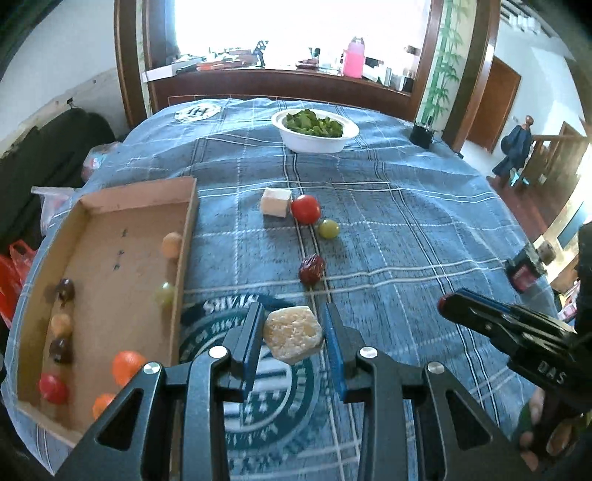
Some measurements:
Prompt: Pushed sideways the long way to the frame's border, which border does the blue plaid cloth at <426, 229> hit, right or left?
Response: left

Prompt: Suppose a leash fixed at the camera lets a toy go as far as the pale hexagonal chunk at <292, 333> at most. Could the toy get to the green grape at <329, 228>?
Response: no

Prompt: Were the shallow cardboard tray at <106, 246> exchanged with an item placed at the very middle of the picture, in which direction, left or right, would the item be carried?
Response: left

